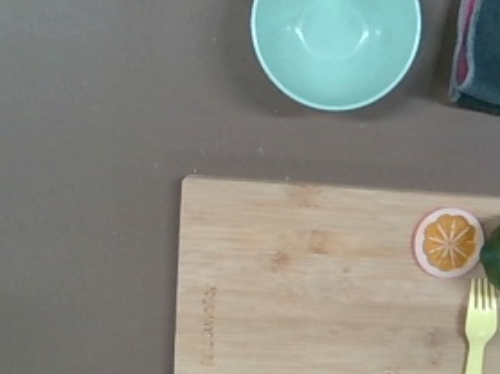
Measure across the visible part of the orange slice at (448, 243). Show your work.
Physical size ≈ 5.6 cm
Edges: (448, 209), (448, 277)
Apparent size = 277 - 209 = 68 px
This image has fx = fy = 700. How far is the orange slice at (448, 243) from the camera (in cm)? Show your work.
Distance = focal length × physical size / apparent size = 700 × 5.6 / 68 = 57.6 cm
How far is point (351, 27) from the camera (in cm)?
52.6
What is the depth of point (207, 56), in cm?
54.4
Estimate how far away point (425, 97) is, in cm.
55.6
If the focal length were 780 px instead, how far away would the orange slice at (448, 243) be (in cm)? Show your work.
Distance = focal length × physical size / apparent size = 780 × 5.6 / 68 = 64.2 cm
